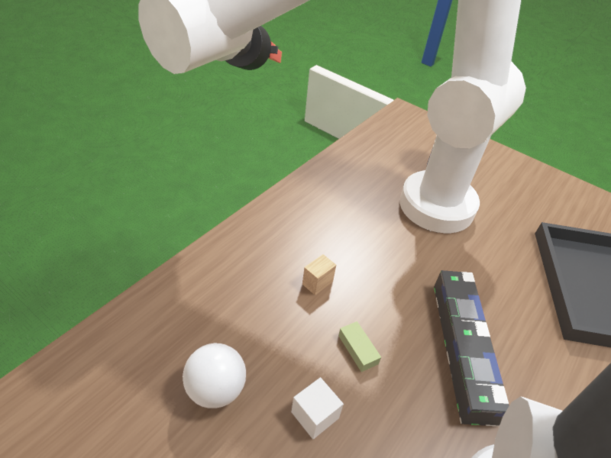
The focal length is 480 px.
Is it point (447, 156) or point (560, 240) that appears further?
point (560, 240)

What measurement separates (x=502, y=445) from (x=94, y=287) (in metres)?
1.26

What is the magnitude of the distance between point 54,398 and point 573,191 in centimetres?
85.8

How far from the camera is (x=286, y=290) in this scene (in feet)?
2.11

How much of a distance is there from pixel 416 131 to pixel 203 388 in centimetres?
66.5

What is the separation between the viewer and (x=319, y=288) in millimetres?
641

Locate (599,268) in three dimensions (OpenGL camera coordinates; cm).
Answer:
(44.1, -5.9, -71.8)

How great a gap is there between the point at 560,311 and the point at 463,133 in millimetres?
274

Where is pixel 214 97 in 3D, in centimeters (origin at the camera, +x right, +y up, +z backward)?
(-41.8, 60.3, -219.2)

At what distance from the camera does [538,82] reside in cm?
257.0

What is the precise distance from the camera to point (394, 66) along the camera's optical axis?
2560 millimetres

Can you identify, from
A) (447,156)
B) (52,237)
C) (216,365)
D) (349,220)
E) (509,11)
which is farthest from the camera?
(52,237)

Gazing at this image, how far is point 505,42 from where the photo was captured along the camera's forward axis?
0.57m

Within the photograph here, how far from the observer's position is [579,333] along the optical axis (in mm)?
612

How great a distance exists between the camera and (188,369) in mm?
494

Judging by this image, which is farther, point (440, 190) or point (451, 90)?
point (440, 190)

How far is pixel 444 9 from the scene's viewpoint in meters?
2.39

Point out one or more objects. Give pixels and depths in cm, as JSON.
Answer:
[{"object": "ball", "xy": [214, 375], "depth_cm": 48.3}, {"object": "cube", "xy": [316, 408], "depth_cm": 49.4}, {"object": "box", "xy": [470, 350], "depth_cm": 55.8}, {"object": "block", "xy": [359, 346], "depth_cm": 57.3}]
